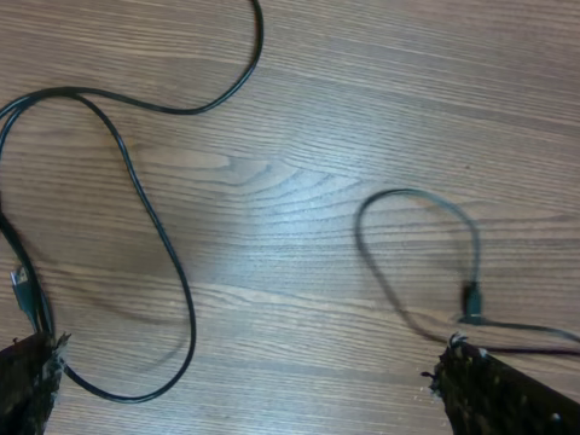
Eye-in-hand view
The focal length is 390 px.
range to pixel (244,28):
14.5 inches
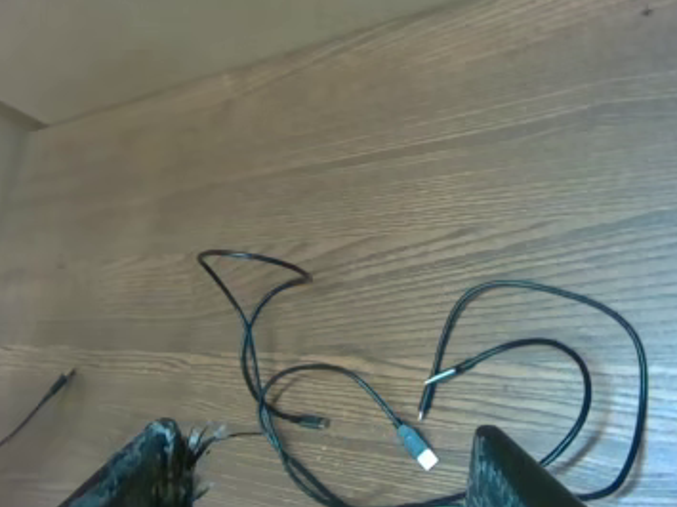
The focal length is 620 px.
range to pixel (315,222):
26.2 inches
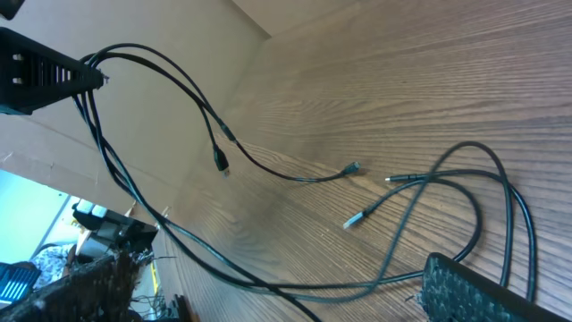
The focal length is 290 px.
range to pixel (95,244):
127.9 inches
